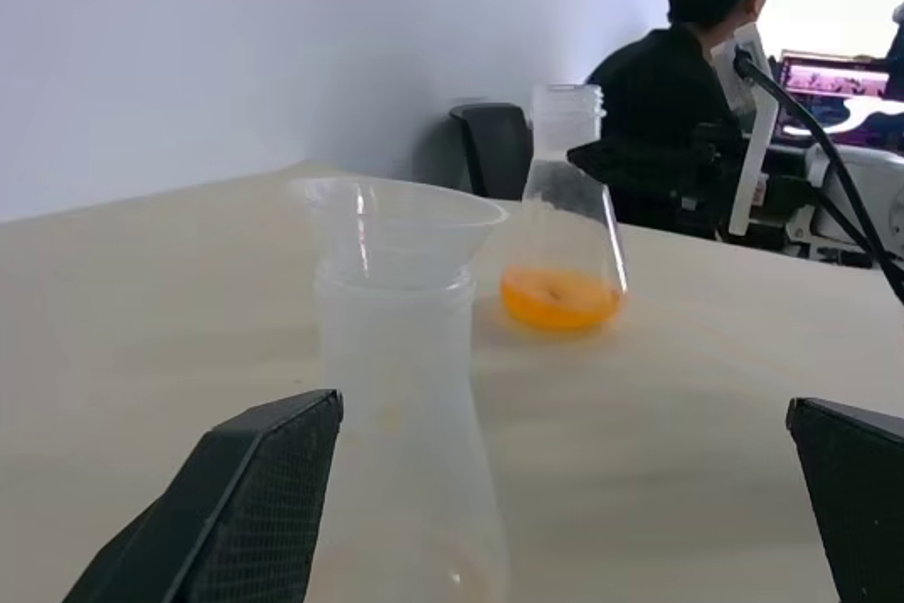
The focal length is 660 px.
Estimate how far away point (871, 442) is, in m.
0.079
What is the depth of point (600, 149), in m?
0.379
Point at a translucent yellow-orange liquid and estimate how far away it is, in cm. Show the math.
Position in the image: (544, 297)
Endpoints: (501, 296), (620, 304)
Size in the image = √((620 - 501)² + (304 - 296)²) = 119 px
Real size ≈ 8.3 cm
Depth = focal length · real size / size in the image = 660 · 8.3 / 119 = 46.0 cm
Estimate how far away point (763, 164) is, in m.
0.357
